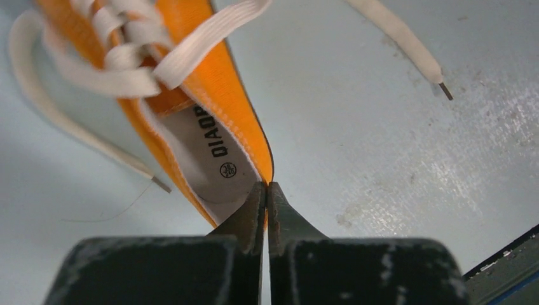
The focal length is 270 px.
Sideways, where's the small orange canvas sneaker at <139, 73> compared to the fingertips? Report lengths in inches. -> It comes to 2.4 inches to the left.
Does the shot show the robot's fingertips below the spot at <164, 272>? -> No.
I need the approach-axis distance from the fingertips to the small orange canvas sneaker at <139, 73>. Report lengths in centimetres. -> Around 3.0 centimetres to go.
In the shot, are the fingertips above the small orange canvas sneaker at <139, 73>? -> No.
